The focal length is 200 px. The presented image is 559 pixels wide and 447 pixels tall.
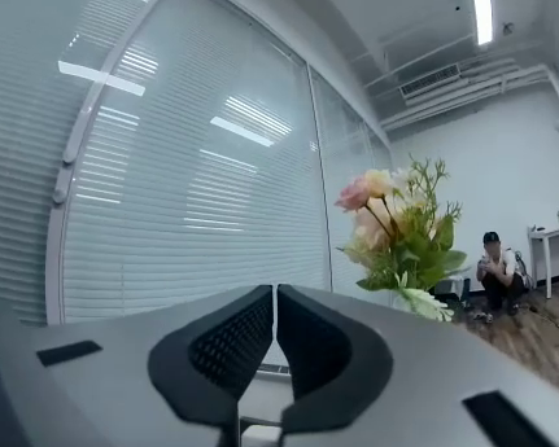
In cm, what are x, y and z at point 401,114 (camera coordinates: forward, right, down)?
(239.7, 186.9, -157.8)

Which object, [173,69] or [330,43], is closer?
[173,69]

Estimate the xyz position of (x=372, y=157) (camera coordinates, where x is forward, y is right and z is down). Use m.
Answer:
(1.945, 1.029, -0.697)

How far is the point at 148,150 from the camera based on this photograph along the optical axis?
47.3 centimetres

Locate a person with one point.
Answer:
(493,270)

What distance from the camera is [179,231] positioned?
0.54 m

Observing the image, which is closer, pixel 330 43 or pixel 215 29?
pixel 215 29

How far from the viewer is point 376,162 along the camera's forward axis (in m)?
2.04

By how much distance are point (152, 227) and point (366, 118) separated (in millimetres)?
2463

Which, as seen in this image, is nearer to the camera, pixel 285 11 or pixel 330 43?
pixel 285 11

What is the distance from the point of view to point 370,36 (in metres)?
1.62

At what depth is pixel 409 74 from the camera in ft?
6.73

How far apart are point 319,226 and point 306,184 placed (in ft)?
0.75

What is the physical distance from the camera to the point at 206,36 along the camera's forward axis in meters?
0.61

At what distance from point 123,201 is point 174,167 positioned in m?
0.18

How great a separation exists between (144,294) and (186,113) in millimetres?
576

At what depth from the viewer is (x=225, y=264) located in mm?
632

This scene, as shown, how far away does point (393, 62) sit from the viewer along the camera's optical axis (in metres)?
1.95
